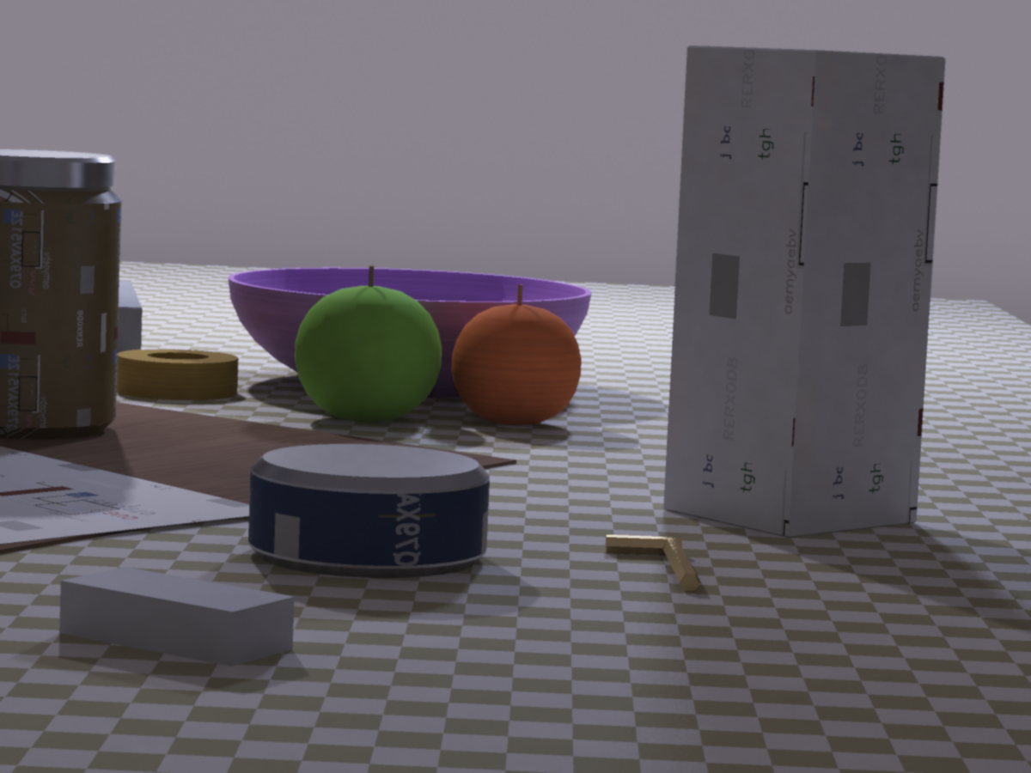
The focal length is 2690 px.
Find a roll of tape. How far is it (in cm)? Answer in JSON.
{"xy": [177, 374], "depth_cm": 135.9}
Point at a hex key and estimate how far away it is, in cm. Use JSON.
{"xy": [657, 549], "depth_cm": 98.7}
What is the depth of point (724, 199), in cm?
105.6
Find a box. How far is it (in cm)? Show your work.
Location: (802, 288)
Edges: (790, 537), (816, 50)
Apparent size = √((816 − 790)² + (537 − 50)²) = 488 px
Physical size ≈ 18.7 cm
Distance = focal length × physical size / apparent size = 2690 × 18.7 / 488 = 103.1 cm
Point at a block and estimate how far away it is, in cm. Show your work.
Location: (177, 616)
Edges: (60, 596), (292, 636)
Apparent size = √((292 − 60)² + (636 − 596)²) = 235 px
Physical size ≈ 7.2 cm
Distance = focal length × physical size / apparent size = 2690 × 7.2 / 235 = 82.4 cm
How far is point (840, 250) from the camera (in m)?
1.037
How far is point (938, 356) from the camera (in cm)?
173.8
